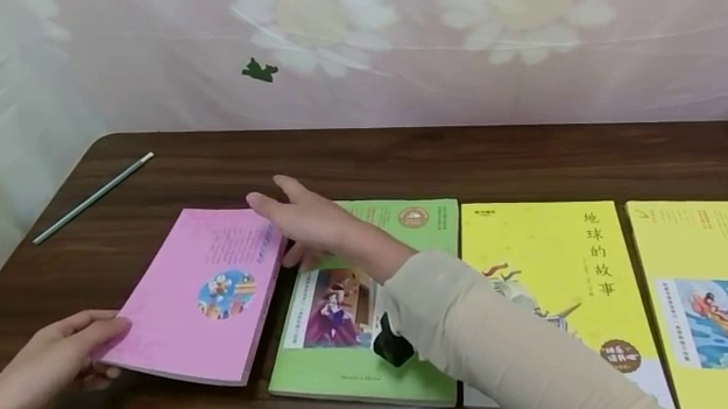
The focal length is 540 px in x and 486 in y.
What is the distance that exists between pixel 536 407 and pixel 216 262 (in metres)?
0.344

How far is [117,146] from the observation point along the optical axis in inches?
31.50

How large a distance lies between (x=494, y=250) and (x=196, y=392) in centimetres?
32.4

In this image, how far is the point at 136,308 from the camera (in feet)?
1.733

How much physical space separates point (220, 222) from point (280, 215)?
5.58 inches

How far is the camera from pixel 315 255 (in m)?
0.565

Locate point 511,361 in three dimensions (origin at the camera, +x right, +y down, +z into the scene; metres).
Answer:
(0.095, 0.111, 0.355)

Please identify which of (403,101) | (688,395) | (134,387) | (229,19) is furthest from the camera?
(403,101)

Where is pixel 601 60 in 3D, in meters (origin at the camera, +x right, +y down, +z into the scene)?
(0.260, -0.175, 0.567)

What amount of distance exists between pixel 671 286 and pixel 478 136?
315 millimetres

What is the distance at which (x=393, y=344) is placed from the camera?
0.452 metres

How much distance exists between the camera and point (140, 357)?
0.488 metres

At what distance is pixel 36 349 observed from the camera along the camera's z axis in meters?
0.439

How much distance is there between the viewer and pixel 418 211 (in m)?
0.606

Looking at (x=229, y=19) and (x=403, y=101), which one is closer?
(x=229, y=19)

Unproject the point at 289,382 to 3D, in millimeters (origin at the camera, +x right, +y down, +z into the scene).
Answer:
(-67, 176, 505)

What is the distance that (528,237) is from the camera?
1.875 feet

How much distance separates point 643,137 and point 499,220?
0.247 meters

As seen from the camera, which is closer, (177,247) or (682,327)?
(682,327)

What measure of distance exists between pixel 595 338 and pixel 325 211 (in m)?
0.275

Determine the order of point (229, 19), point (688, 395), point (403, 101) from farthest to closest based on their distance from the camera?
point (403, 101) > point (229, 19) > point (688, 395)

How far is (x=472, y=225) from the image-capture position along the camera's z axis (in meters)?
0.595
